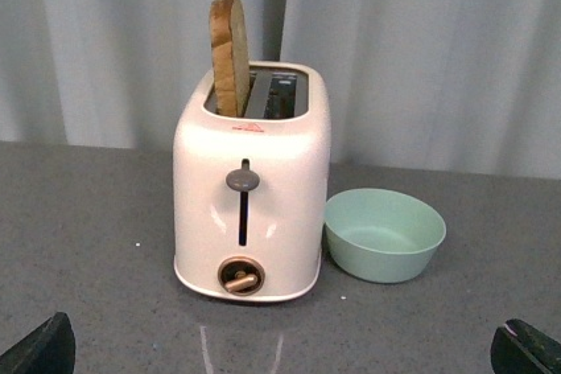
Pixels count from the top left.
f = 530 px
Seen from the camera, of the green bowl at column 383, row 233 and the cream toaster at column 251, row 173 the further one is the green bowl.
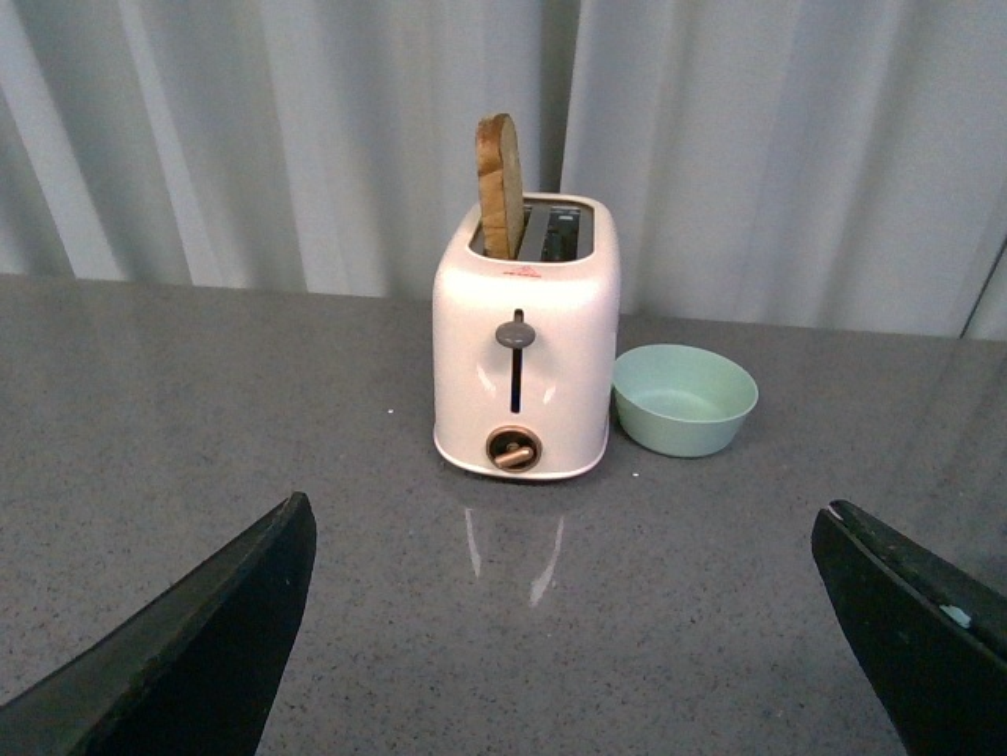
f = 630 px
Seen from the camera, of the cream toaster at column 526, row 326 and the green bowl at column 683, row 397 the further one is the green bowl.
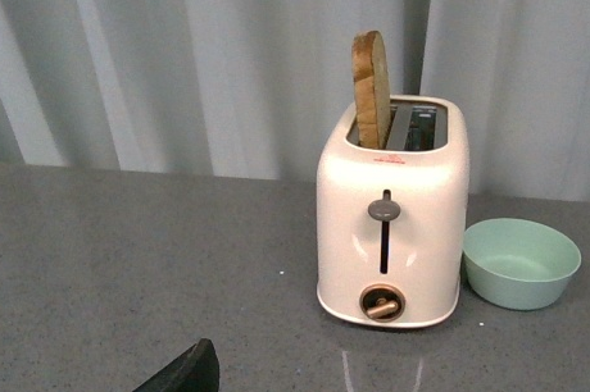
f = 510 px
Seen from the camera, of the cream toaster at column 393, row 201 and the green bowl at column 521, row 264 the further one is the green bowl.
